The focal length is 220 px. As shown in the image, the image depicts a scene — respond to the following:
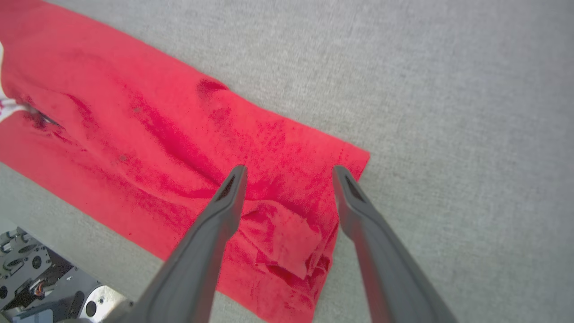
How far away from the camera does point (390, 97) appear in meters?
0.152

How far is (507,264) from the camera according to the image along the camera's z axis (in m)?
0.129

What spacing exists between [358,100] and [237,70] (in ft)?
0.305

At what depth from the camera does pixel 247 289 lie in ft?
0.476

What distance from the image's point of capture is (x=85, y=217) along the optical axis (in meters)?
0.179

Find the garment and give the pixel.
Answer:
[134,134]

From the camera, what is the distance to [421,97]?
5.91 inches

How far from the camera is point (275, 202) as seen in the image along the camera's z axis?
0.144 metres

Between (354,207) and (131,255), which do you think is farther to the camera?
(131,255)

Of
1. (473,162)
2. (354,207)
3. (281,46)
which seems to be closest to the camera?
(354,207)

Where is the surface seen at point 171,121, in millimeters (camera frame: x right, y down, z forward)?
(-84, -27, 162)

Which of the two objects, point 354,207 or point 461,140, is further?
point 461,140

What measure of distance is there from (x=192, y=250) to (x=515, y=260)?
188 mm

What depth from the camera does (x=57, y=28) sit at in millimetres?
197

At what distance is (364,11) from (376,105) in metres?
0.078

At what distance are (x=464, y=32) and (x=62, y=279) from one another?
685 millimetres

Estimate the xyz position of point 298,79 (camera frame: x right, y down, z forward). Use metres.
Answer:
(0.010, -0.058, 0.161)

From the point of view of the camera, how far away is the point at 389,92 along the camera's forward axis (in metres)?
0.153
